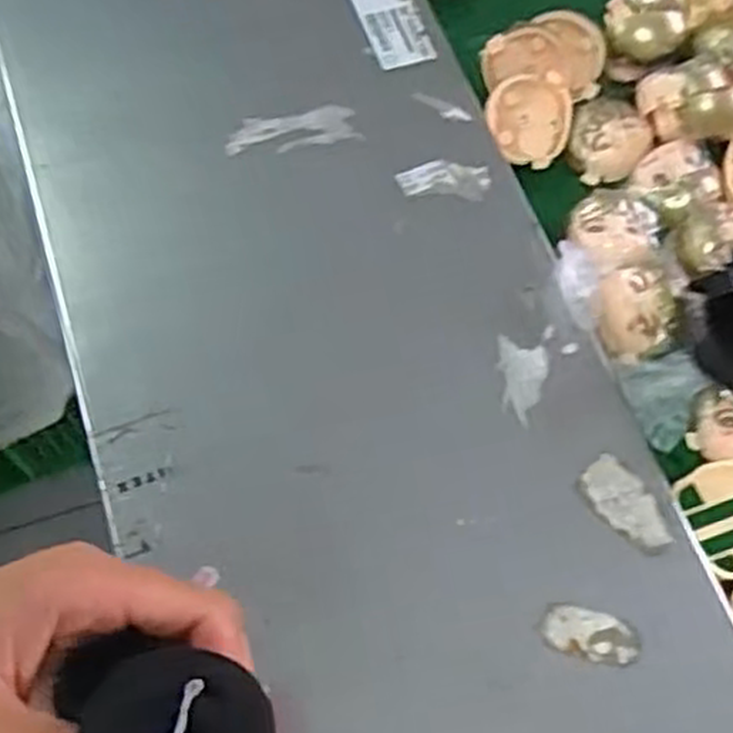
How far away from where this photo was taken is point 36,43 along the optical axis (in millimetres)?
543

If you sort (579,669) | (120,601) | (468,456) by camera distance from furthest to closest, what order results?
(468,456) > (579,669) > (120,601)

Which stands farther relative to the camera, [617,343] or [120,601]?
[617,343]

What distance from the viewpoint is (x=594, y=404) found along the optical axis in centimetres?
43.1

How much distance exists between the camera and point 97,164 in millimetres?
499

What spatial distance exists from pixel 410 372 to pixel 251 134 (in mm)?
161

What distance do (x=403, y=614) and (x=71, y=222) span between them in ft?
0.859

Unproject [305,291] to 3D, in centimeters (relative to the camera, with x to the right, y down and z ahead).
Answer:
(-3.0, -3.7, 46.1)

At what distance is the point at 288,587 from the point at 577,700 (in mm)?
128

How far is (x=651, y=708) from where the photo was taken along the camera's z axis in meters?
0.367

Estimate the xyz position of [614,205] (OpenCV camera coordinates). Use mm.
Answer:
(130, -84, 491)

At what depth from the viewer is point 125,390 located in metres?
0.430

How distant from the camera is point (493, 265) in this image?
0.461 metres

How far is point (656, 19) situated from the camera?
0.522 metres

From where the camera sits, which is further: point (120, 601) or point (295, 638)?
point (295, 638)

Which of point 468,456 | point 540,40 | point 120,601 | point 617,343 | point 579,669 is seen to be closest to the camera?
point 120,601

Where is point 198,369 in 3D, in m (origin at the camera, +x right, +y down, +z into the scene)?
(-0.079, 0.002, 0.440)

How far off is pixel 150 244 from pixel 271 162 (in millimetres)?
77

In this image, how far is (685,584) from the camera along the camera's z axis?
0.389 meters

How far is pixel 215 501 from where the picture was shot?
1.336 ft

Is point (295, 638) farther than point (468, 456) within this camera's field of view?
No

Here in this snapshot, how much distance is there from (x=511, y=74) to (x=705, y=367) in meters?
0.196

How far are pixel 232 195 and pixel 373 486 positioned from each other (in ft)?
0.581
